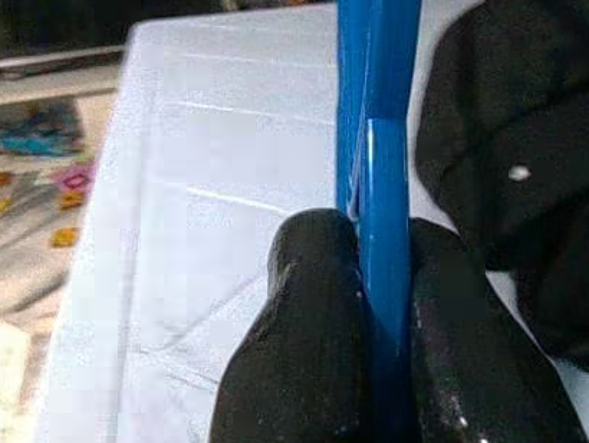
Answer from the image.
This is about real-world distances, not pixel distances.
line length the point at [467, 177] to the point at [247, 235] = 11.5 cm
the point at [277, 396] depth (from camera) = 6.0 cm
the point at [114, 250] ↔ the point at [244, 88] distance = 22.8 cm
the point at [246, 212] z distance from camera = 30.8 cm
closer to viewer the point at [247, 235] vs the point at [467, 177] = the point at [467, 177]
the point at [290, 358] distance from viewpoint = 6.3 cm
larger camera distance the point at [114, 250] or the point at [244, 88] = the point at [244, 88]
